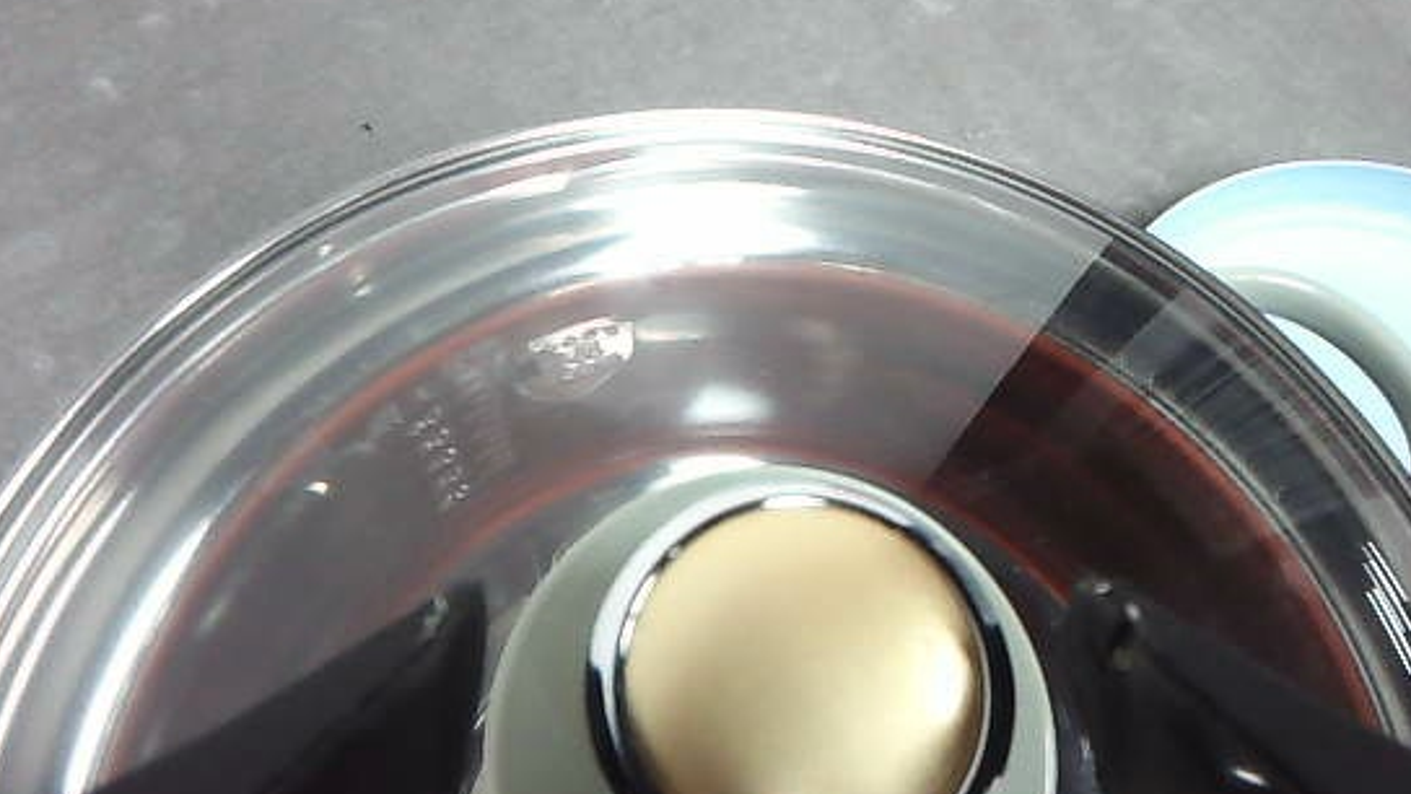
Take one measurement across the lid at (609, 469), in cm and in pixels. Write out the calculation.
Actual size ≈ 23.2 cm
Opposite edges: (11, 483), (1383, 451)
Size in pixels = √((1383 − 11)² + (483 − 451)²) = 1372 px
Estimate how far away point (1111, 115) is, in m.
0.43
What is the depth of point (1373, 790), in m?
0.08
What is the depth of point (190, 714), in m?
0.20
